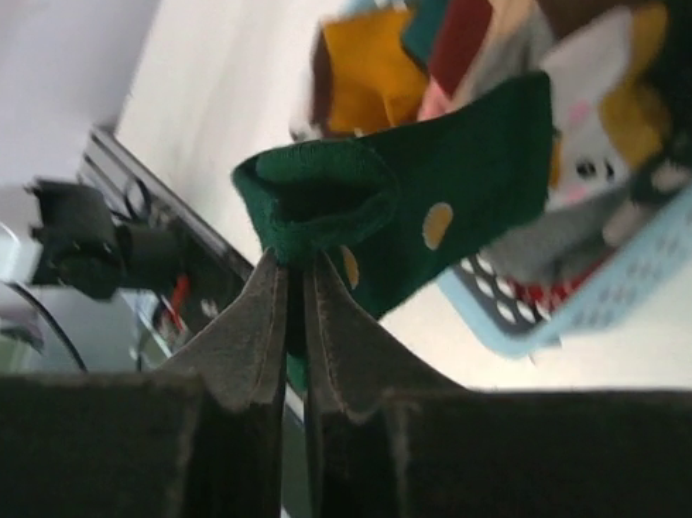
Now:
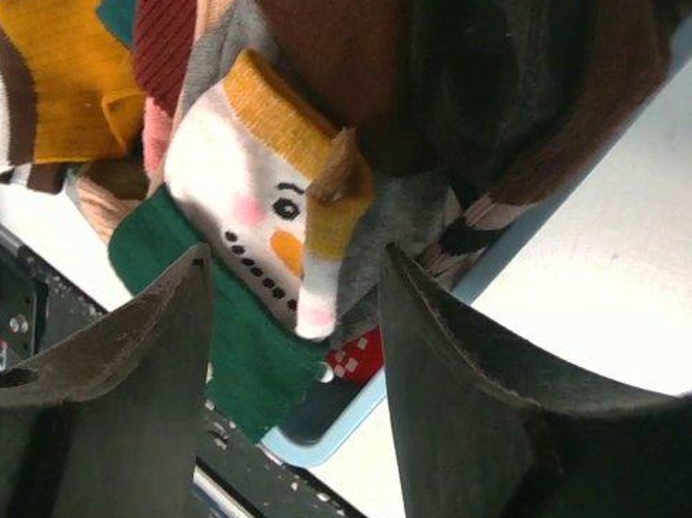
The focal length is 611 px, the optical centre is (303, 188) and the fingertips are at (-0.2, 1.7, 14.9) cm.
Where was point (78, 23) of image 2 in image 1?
[377, 46]
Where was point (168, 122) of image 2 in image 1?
[445, 104]
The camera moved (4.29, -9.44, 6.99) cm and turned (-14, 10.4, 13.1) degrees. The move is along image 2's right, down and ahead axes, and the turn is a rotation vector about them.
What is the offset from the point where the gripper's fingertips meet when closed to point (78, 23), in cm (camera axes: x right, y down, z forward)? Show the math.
Match in image 1: (377, 46)
Lens distortion: small
Without the rotation = (377, 46) rotated by (14, -10.4, -13.1) degrees = (212, -125)
Disparity in y = -125 - 23 = -148 px
Pixels from centre = -125 - 188 = -313 px
Depth = (focal length * move down - pixels from centre * move ahead) / disparity = (611 * (-9.44) - (-313) * 6.99) / (-148) = (-5767.84 - (-2187.87)) / (-148) = -3579.97 / (-148) = 24.2 cm
Right of the camera = (x - centre x) * depth / focal length = (78 - 303) * 24.2 / 611 = -8.9 cm
Down from the camera = (y - centre y) * depth / focal length = (23 - 188) * 24.2 / 611 = -6.5 cm
Offset = (right, down, depth) - fingertips = (-8.9, -6.5, 24.2) - (-0.2, 1.7, 14.9) = (-8.7, -8.2, 9.3) cm
Is that point where the fingertips would close? no
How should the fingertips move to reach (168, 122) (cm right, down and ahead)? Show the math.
Match in image 1: (445, 104)
Lens distortion: small
Without the rotation = (445, 104) rotated by (14, -10.4, -13.1) degrees = (297, -71)
Disparity in y = -71 - 122 = -193 px
Pixels from centre = -71 - 188 = -259 px
Depth = (focal length * move down - pixels from centre * move ahead) / disparity = (611 * (-9.44) - (-259) * 6.99) / (-193) = (-5767.84 - (-1810.41)) / (-193) = -3957.43 / (-193) = 20.5 cm
Right of the camera = (x - centre x) * depth / focal length = (168 - 303) * 20.5 / 611 = -4.5 cm
Down from the camera = (y - centre y) * depth / focal length = (122 - 188) * 20.5 / 611 = -2.2 cm
Offset = (right, down, depth) - fingertips = (-4.5, -2.2, 20.5) - (-0.2, 1.7, 14.9) = (-4.3, -3.9, 5.6) cm
Is that point where the fingertips would close? no
